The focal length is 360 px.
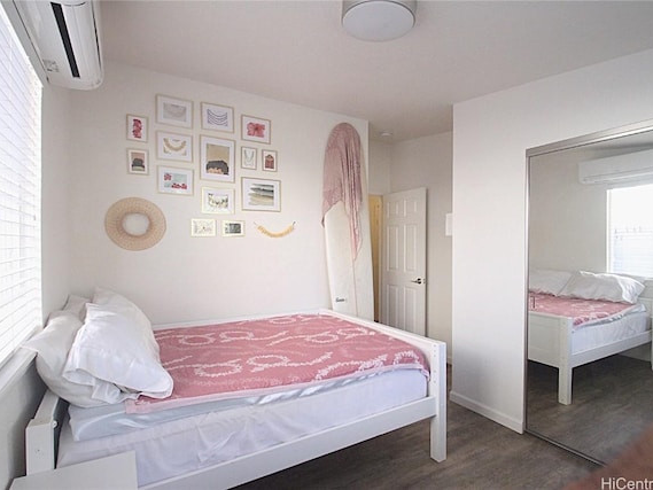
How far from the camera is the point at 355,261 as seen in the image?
3497 mm

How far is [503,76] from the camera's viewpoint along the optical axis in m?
2.53

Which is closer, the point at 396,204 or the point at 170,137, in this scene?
the point at 170,137

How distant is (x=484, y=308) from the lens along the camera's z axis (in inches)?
115

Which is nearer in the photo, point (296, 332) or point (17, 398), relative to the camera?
point (17, 398)

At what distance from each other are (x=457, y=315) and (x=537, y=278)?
79 centimetres

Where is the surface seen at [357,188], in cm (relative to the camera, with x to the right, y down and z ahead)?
(31, -56, 353)

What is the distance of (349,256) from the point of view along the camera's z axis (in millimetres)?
3462

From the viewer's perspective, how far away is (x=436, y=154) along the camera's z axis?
4.05 metres

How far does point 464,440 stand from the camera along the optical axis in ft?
8.24

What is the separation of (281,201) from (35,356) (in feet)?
7.11

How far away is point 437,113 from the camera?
11.0 feet

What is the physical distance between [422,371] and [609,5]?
214cm

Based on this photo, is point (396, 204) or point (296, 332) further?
point (396, 204)

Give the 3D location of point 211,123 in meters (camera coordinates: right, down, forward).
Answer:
(-0.92, -0.98, 2.86)

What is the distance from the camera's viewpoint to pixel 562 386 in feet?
8.07

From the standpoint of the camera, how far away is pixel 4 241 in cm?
121

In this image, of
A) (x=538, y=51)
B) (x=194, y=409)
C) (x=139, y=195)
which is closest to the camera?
(x=194, y=409)

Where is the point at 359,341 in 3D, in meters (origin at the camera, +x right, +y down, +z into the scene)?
(0.22, 0.62, 2.30)

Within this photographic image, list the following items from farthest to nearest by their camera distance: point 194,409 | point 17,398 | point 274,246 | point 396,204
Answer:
point 396,204, point 274,246, point 194,409, point 17,398

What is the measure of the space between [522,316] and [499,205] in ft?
2.82

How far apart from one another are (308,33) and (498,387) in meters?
2.87

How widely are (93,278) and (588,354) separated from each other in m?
3.40
